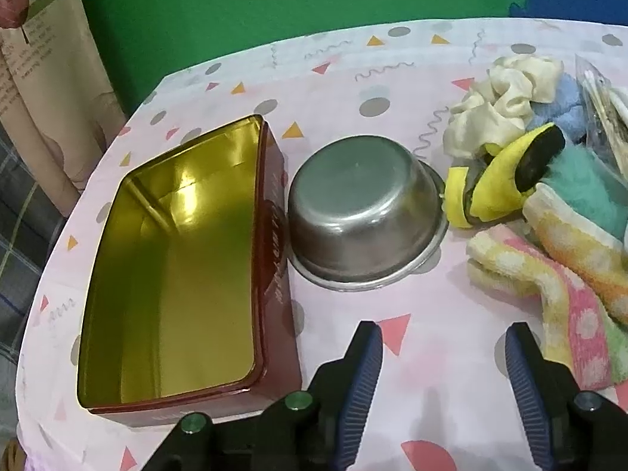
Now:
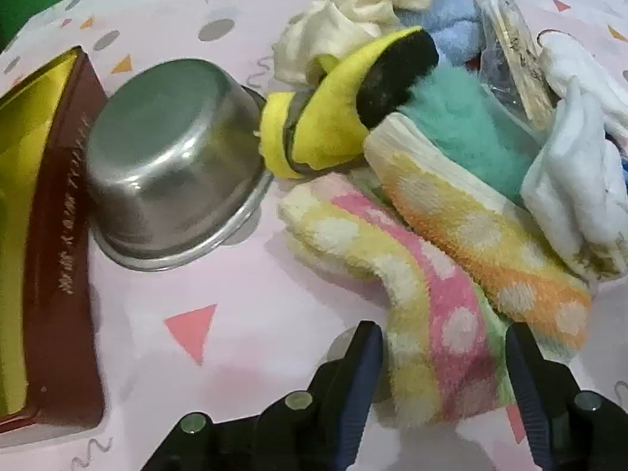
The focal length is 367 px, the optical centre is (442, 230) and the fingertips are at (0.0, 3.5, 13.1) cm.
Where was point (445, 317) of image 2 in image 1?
[578, 315]
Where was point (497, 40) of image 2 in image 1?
[596, 113]
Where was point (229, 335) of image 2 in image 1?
[420, 336]
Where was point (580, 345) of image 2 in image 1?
out of view
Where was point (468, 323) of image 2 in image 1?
[592, 320]
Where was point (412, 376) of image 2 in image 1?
[558, 354]
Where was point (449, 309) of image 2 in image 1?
[581, 310]
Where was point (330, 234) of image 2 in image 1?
[507, 262]
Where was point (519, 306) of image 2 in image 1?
[625, 311]
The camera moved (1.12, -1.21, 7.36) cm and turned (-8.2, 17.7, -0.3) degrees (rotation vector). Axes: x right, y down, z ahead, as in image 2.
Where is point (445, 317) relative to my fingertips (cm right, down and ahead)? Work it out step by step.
Same point in image 1: (578, 315)
Lens distortion: too large to triangulate
Depth by eye ~ 12.1 cm
Right of the camera = (x - centre x) * depth / focal length = (445 - 442) * 12.1 / 367 = 0.1 cm
Down from the camera = (y - centre y) * depth / focal length = (317 - 230) * 12.1 / 367 = 2.9 cm
Offset = (right, down, depth) - fingertips = (0.1, 2.9, 12.1) - (0.0, 3.5, 13.1) = (0.1, -0.6, -1.0) cm
Between the fingers? yes
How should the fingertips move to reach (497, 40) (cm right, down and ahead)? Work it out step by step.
Same point in image 1: (596, 113)
Lens distortion: too large to triangulate
Depth by eye ~ 19.1 cm
Right of the camera ~ 3.2 cm
Down from the camera ~ -11.0 cm
Offset = (right, down, depth) - fingertips = (3.2, -11.0, 19.1) - (0.0, 3.5, 13.1) = (3.2, -14.5, 6.0) cm
Between the fingers? no
